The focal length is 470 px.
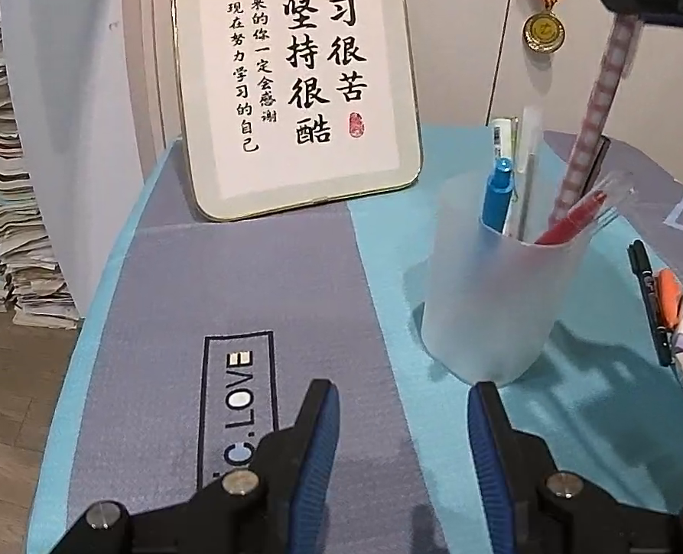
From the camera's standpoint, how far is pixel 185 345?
253 mm

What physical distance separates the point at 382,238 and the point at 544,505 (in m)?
0.275

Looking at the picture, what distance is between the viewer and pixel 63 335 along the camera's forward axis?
3.103 feet

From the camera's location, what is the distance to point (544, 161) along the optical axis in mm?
455

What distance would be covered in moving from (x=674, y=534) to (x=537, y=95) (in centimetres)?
72.6

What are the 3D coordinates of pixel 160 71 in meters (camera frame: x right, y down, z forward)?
(-0.282, -0.306, 0.626)

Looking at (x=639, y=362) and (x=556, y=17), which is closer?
(x=639, y=362)

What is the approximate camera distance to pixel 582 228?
6.61 inches

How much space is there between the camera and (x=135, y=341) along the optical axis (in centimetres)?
25.2

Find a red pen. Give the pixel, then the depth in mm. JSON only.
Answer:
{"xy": [576, 221], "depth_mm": 166}

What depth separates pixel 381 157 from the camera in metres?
0.375

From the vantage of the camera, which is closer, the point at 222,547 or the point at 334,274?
the point at 222,547

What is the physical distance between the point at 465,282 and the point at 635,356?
0.141 metres

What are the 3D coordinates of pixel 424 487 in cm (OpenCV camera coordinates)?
(3.5, 9.3, 19.0)

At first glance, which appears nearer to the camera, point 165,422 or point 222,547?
point 222,547

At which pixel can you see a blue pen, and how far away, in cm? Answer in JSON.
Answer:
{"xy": [495, 198], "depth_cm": 16.8}

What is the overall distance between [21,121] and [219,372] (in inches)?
25.85

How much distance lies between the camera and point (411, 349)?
0.840 feet

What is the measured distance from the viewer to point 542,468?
0.263 feet
